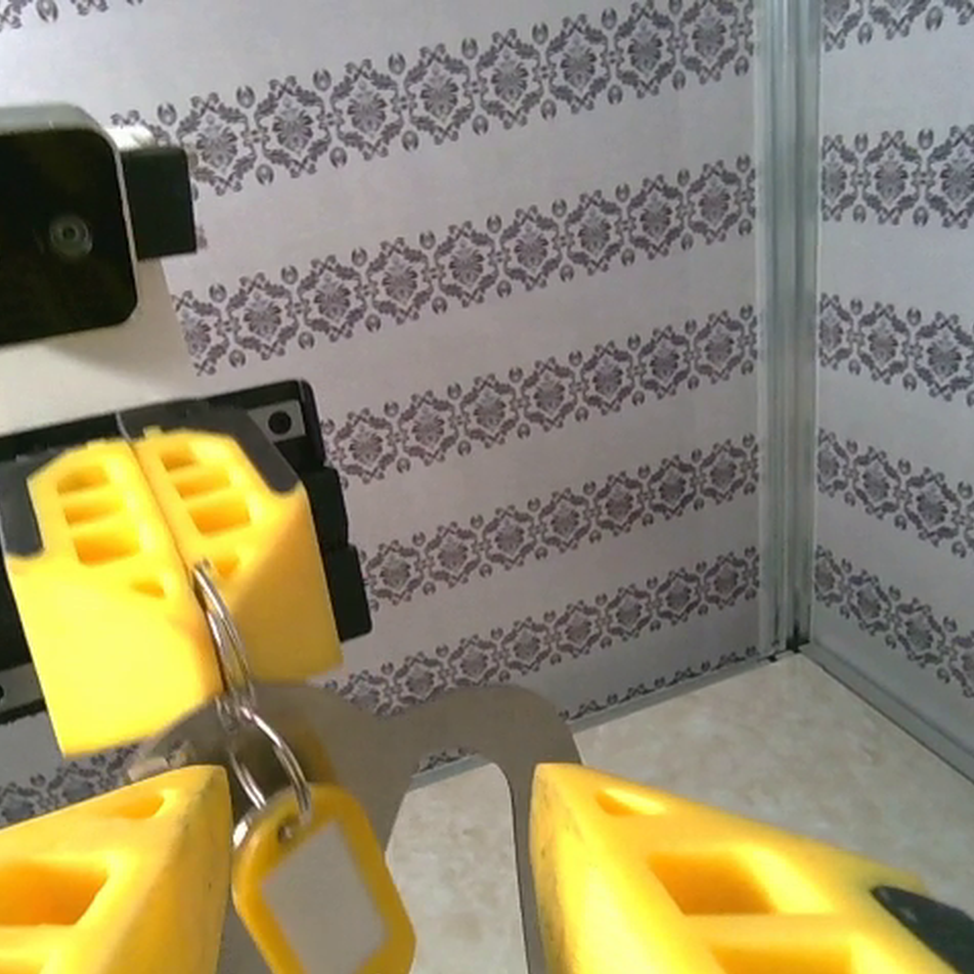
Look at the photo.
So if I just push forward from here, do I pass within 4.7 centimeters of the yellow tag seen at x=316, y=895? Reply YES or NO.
YES
